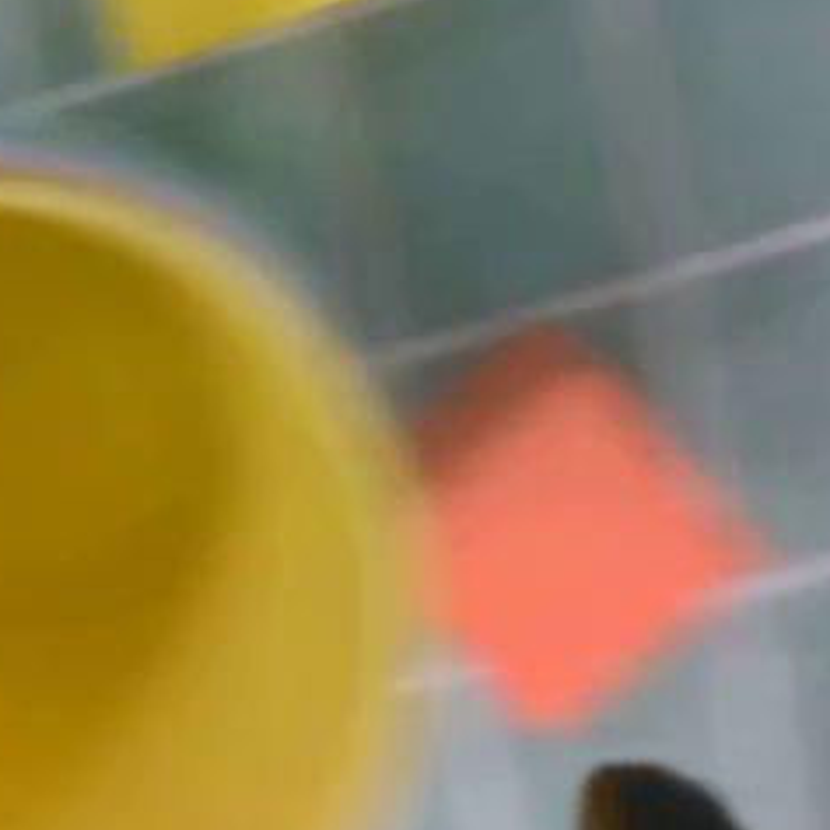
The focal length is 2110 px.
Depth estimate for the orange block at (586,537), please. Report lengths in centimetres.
29.0 cm

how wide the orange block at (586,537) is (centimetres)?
3.9 cm

